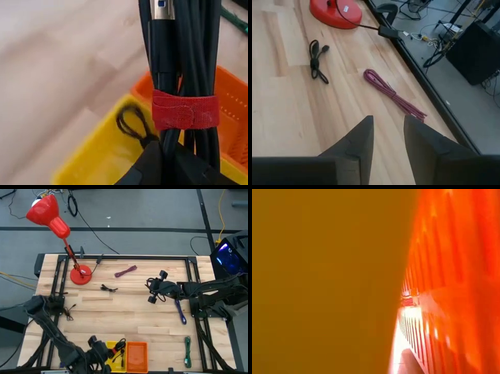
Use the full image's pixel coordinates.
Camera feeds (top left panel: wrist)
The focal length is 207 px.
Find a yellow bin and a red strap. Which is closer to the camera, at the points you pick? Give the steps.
Yellow bin: at (91, 159), depth ≈ 21.0 cm
Red strap: at (185, 110), depth ≈ 8.7 cm
Depths: 8.7 < 21.0
Closer to the camera: red strap
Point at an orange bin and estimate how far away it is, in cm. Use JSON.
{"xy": [247, 121], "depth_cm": 28.6}
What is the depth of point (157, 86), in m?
0.091
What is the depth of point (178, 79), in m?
0.092
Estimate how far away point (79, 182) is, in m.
0.214
